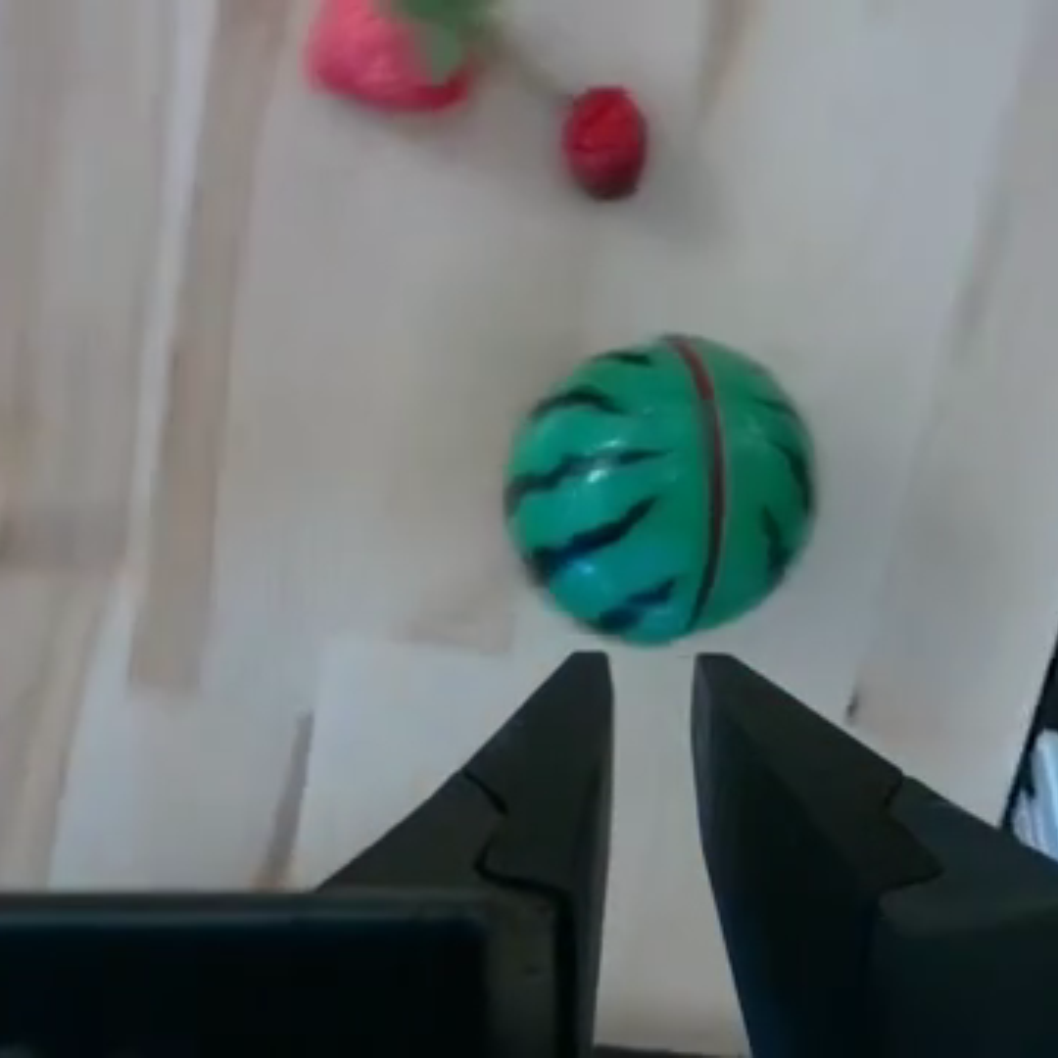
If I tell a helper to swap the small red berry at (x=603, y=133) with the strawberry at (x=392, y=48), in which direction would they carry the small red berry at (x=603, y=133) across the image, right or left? left
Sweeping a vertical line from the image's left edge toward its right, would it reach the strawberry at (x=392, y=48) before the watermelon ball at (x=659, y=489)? yes
